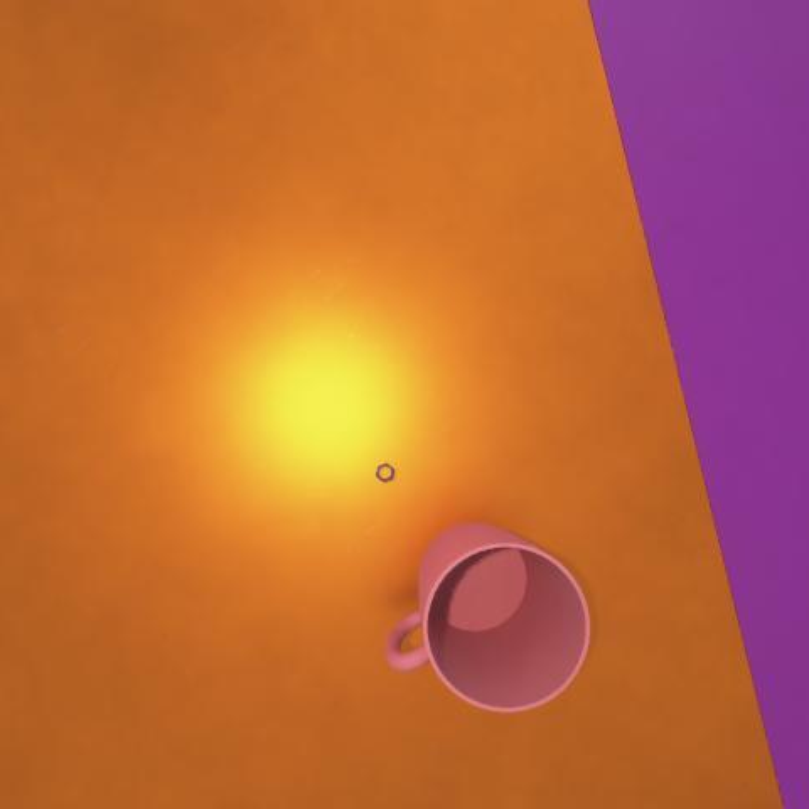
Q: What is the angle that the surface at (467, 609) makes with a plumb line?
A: about 90°
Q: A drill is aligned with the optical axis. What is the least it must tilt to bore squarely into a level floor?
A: about 4°
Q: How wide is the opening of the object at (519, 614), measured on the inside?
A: about 0.087 meters
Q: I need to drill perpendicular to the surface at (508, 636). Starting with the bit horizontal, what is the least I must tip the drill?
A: about 5°
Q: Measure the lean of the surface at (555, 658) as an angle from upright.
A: about 2°
